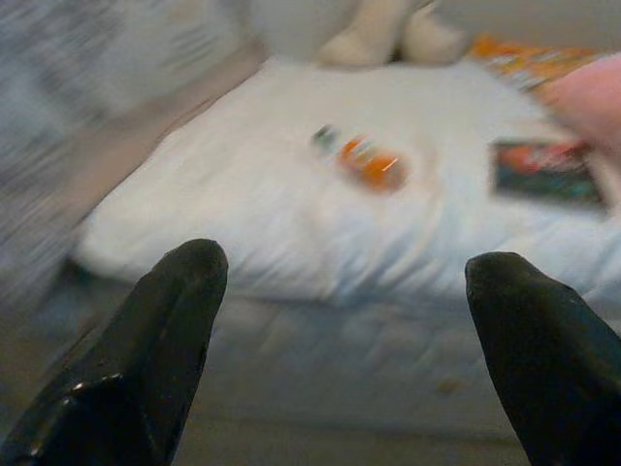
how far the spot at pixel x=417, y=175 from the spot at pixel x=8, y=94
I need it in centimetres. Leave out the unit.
55.6
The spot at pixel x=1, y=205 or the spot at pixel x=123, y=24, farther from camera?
spot at pixel x=123, y=24
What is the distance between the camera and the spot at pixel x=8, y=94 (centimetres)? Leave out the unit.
48.9
